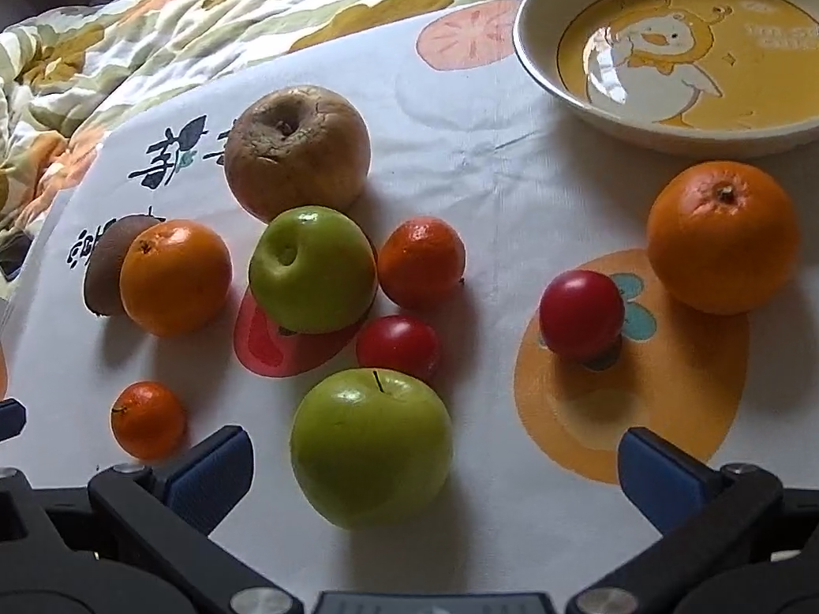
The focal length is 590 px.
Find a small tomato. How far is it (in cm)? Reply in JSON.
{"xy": [398, 347], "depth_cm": 21.8}
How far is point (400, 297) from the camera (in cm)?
23.7
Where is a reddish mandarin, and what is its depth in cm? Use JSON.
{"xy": [421, 260], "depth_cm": 22.8}
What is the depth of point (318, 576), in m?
0.20
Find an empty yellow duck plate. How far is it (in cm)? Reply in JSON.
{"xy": [701, 46], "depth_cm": 27.7}
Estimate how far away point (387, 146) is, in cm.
31.7
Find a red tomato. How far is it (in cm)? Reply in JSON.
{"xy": [581, 302], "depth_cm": 20.1}
